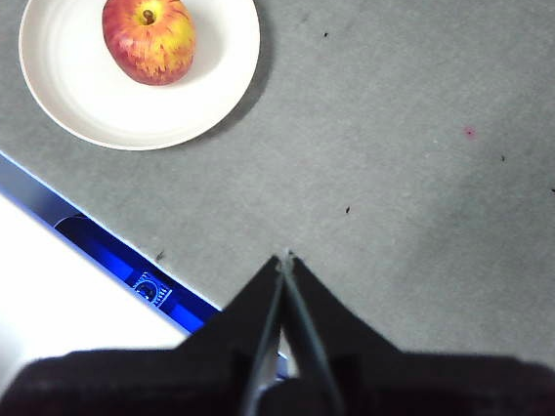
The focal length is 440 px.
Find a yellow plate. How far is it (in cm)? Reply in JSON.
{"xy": [87, 108], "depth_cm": 37.3}
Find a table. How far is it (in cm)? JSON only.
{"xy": [408, 143], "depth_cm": 39.3}
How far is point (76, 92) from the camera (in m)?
0.38
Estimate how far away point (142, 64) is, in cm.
33.8
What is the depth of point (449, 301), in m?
0.37
